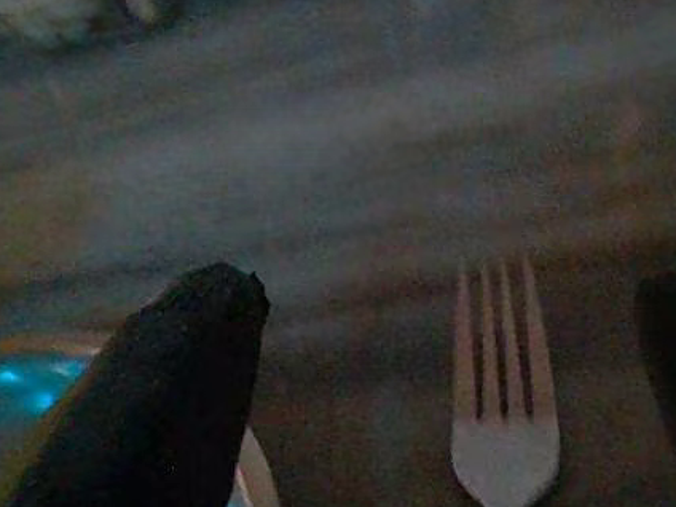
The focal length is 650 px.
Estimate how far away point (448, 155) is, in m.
0.209
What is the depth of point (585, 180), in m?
0.186
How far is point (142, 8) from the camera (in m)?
0.359
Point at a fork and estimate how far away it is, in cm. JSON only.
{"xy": [504, 432], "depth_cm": 13.0}
